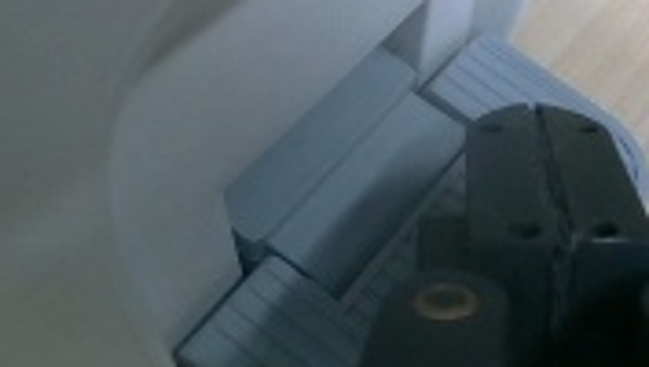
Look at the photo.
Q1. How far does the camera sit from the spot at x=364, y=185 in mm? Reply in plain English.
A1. The camera is separated from the spot at x=364, y=185 by 101 mm.

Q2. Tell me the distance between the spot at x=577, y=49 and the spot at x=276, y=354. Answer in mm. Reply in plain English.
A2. The Euclidean distance from the spot at x=577, y=49 to the spot at x=276, y=354 measures 93 mm.

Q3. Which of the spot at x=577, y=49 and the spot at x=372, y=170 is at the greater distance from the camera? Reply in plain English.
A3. Ranking the spot at x=577, y=49 and the spot at x=372, y=170 by depth, the farther comes out as the spot at x=577, y=49.

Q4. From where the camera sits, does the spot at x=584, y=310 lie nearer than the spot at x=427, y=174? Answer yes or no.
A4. yes

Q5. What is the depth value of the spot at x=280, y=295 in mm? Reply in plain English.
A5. The spot at x=280, y=295 has a depth from the camera of 95 mm.

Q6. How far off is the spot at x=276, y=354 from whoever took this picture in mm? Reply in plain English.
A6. The image puts the spot at x=276, y=354 at a depth of 93 mm.

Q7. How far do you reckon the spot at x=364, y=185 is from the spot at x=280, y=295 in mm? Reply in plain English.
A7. A string stretched from the spot at x=364, y=185 to the spot at x=280, y=295 would measure 17 mm.

